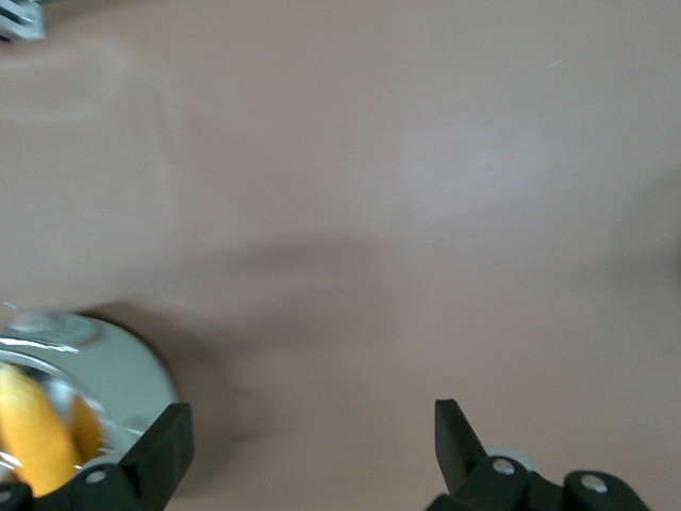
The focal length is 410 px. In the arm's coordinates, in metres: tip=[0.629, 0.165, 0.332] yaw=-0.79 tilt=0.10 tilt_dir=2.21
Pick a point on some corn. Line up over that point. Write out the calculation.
Corn: pixel (34, 433)
Spot straight below the gripper: (358, 278)
Error right in the picture: about -0.339 m
Error up in the picture: about -0.149 m
Picture right, in the arm's axes = (cos(yaw), sin(yaw)) = (cos(-0.79), sin(-0.79)) = (0.704, -0.710)
Picture up, in the arm's axes = (-sin(yaw), cos(yaw)) = (0.710, 0.704)
Move = error right * picture right + error up * picture up = -0.339 * (0.704, -0.710) + (-0.149) * (0.710, 0.704) = (-0.344, 0.136) m
Target = tip + move = (0.629, 0.165) + (-0.344, 0.136) = (0.285, 0.301) m
Distance to move = sqrt((-0.344)^2 + 0.136^2) = 0.370 m
Lined up already (within 0.02 m)? 0.370 >= 0.02, so no
